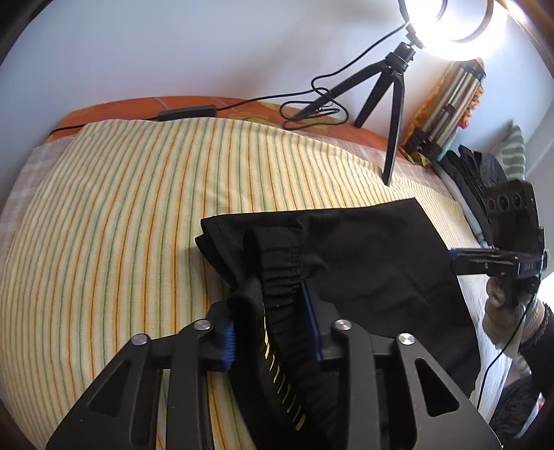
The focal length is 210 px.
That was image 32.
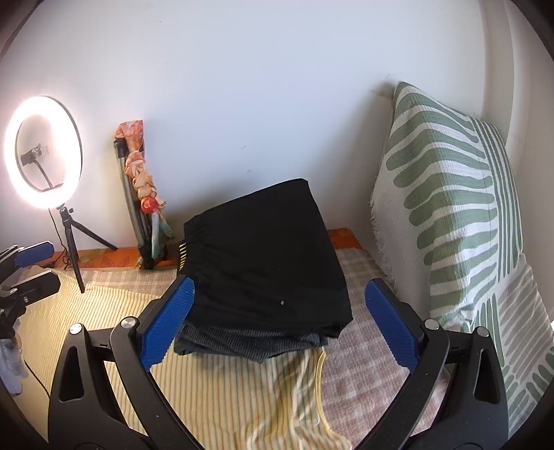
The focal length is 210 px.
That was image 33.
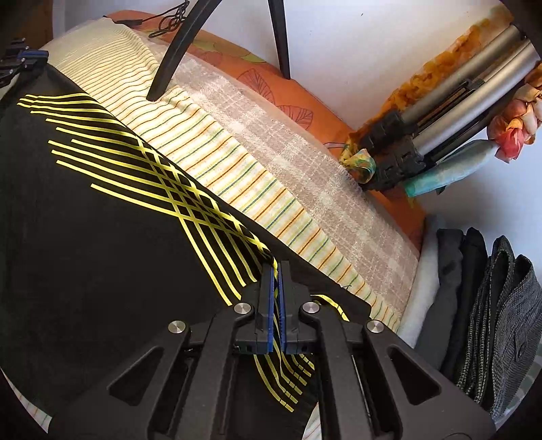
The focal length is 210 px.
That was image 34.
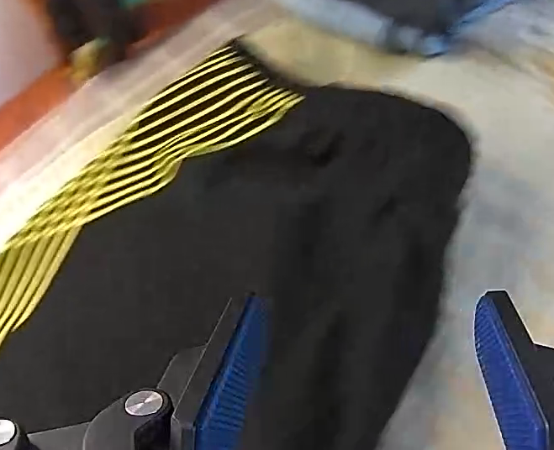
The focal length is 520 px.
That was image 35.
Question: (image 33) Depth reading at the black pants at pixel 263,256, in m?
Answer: 0.280 metres

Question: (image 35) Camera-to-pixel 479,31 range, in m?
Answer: 0.285 metres

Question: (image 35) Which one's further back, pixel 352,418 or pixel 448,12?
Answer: Pixel 448,12

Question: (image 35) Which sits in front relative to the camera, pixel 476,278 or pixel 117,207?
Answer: Pixel 476,278

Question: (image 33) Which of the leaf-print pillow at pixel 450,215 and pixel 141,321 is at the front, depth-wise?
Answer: Pixel 141,321

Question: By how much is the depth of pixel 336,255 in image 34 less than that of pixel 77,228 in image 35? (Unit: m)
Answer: 0.127 metres

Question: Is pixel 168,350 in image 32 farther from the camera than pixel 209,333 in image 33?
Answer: Nope

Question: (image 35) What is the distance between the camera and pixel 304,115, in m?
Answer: 0.265 metres

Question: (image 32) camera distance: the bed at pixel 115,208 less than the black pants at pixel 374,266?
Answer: Yep

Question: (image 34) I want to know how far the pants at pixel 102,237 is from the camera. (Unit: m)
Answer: 0.092 metres

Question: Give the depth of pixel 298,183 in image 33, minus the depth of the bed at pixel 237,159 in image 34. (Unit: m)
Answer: 0.203 metres

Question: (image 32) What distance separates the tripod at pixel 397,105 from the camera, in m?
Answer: 0.197 metres

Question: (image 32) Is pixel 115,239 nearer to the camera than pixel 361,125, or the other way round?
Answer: Pixel 115,239

